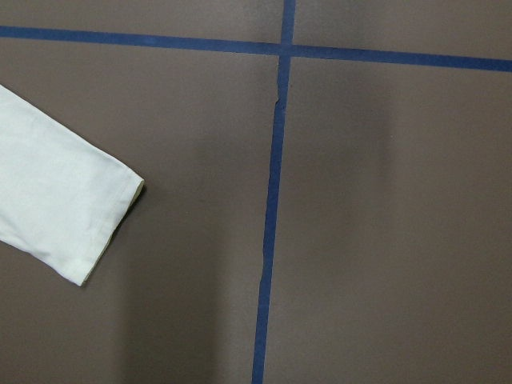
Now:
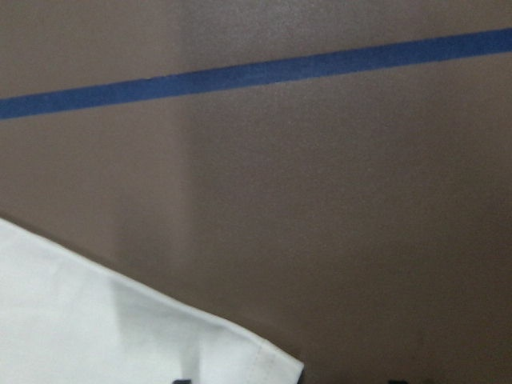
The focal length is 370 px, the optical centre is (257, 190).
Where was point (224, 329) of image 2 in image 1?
[112, 161]
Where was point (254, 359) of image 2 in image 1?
[123, 176]
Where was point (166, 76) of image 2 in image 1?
[104, 32]
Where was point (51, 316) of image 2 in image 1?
[27, 143]
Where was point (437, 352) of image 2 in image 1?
[209, 188]
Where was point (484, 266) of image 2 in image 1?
[237, 152]
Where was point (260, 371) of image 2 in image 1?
[125, 181]
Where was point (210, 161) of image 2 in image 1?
[120, 79]
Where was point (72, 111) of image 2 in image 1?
[53, 40]
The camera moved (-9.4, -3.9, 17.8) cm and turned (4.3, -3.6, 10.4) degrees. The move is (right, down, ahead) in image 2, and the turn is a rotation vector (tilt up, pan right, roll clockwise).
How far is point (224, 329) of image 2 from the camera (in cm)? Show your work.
Same point in image 1: (112, 161)
Lens distortion: small
With the camera's turn undone = (112, 161) rotated by (-4.3, 3.6, -10.4) degrees = (138, 213)
Disparity in y = 213 - 329 = -116 px
Pixels from centre = 213 - 190 = 23 px
Depth = (focal length * move down - pixels from centre * move ahead) / disparity = (370 * (-3.9) - 23 * 17.8) / (-116) = (-1443 - 409.4) / (-116) = -1852.4 / (-116) = 16.0 cm
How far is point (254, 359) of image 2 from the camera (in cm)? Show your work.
Same point in image 1: (123, 176)
Lens distortion: small
With the camera's turn undone = (123, 176) rotated by (-4.3, 3.6, -10.4) degrees = (151, 226)
Disparity in y = 226 - 359 = -133 px
Pixels from centre = 226 - 190 = 36 px
Depth = (focal length * move down - pixels from centre * move ahead) / disparity = (370 * (-3.9) - 36 * 17.8) / (-133) = (-1443 - 640.8) / (-133) = -2083.8 / (-133) = 15.7 cm
